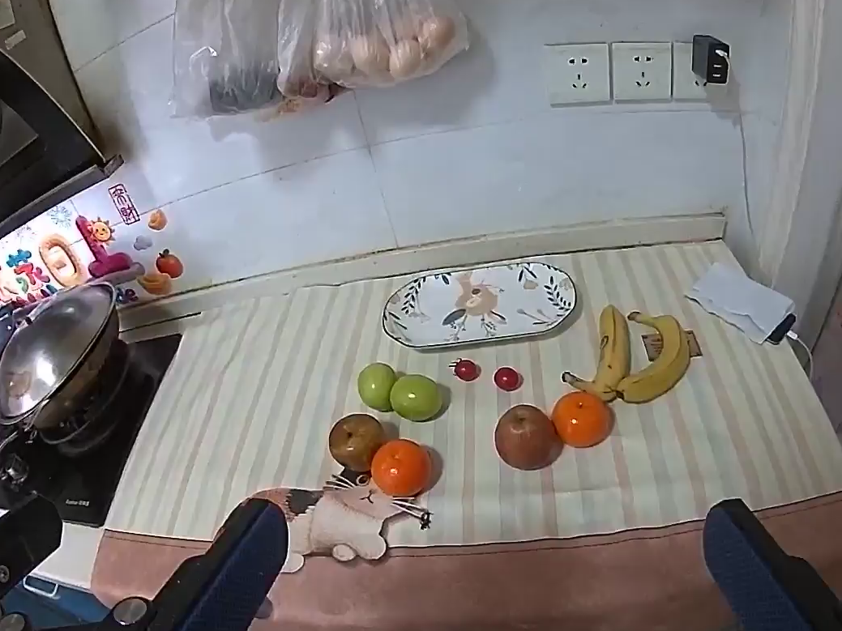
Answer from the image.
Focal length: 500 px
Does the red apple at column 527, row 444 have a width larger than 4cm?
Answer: Yes
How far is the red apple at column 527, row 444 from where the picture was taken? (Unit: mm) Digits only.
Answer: 514
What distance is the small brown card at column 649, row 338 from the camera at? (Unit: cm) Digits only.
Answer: 65.6
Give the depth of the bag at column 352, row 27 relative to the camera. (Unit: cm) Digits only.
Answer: 46.9
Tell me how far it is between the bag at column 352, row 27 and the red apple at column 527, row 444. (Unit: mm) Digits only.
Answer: 513
